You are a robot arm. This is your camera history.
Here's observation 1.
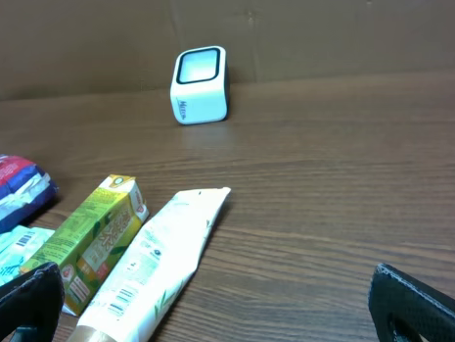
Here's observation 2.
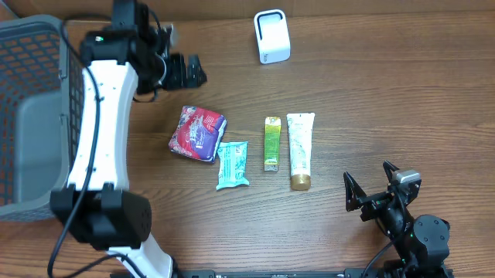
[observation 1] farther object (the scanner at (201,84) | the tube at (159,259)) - the scanner
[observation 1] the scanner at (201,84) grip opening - 9.5 cm
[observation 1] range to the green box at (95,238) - 29.7 cm
